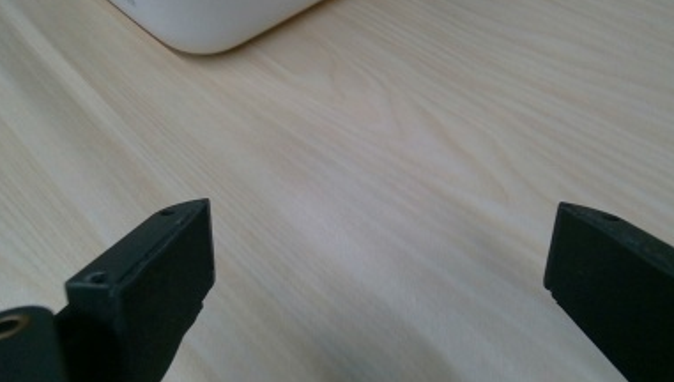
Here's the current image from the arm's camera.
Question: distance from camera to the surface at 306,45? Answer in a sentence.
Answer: The image puts the surface at 306,45 at a depth of 0.227 metres.

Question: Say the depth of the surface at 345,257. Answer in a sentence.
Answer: The surface at 345,257 appears at a camera distance of 0.155 metres.

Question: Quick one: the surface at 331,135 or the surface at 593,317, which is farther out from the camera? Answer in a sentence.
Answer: As for the surface at 593,317 and the surface at 331,135, the farther away is the surface at 331,135.

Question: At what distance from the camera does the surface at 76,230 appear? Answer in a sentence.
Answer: From the viewpoint of this photo, the surface at 76,230 is 0.159 metres away.

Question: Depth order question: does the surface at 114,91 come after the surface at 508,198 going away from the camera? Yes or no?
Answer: Yes.

